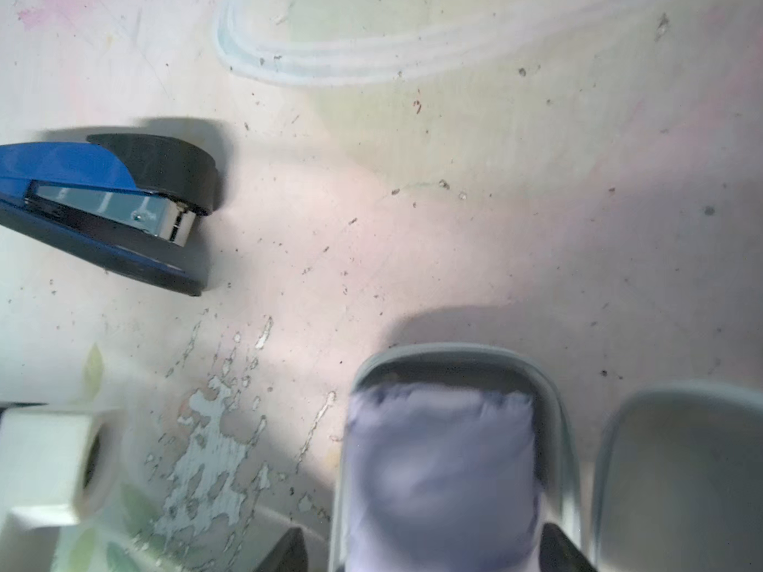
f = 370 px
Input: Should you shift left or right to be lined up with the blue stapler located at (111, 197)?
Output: It's left for the blue stapler located at (111, 197).
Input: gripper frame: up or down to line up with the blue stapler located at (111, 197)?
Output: You'd move up.
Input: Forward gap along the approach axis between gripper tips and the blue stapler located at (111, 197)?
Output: Around 114 mm to go.
